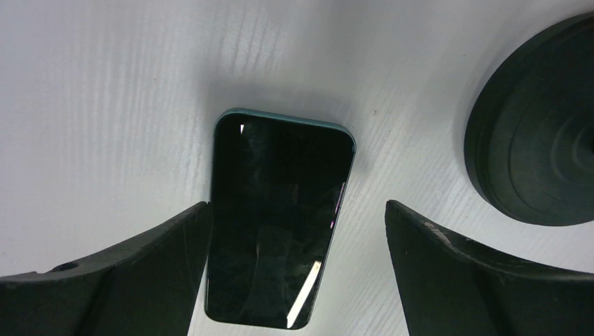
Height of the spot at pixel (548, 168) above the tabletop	18 millimeters
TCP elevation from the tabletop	22 millimeters
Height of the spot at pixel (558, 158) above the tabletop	18 millimeters
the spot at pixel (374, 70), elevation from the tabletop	0 millimeters
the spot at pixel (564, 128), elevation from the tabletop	19 millimeters
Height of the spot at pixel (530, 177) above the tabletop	17 millimeters
